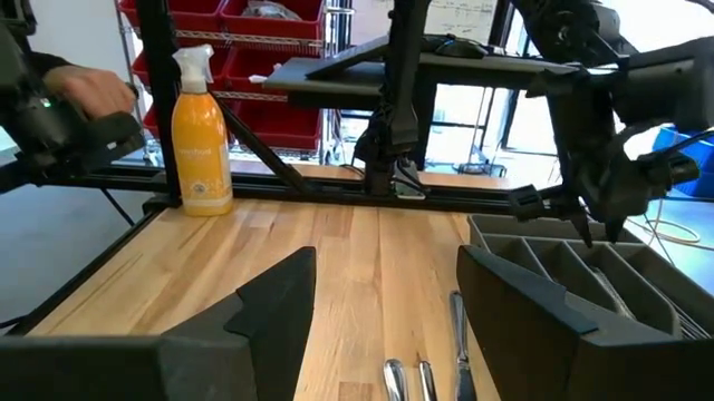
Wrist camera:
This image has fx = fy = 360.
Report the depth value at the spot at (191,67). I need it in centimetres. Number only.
50.4
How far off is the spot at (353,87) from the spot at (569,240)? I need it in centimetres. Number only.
59.4
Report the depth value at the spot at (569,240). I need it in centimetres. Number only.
52.6
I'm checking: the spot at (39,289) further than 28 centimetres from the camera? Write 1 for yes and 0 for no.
1
